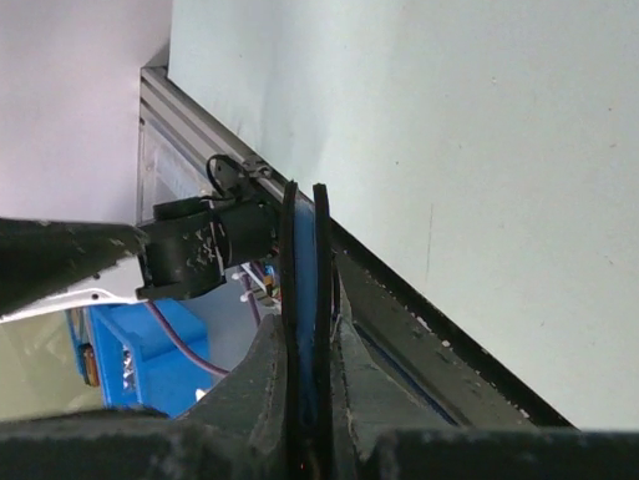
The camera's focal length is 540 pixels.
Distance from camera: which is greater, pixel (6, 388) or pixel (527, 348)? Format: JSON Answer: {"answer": "pixel (6, 388)"}
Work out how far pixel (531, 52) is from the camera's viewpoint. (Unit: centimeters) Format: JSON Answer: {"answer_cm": 32.3}
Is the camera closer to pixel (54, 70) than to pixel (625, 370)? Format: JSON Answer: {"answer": false}
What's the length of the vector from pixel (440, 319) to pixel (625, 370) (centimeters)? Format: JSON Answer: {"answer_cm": 14.1}
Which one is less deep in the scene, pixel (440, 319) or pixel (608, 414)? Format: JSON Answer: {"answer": "pixel (608, 414)"}
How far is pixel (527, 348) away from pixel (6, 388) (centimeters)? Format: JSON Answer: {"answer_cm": 137.8}
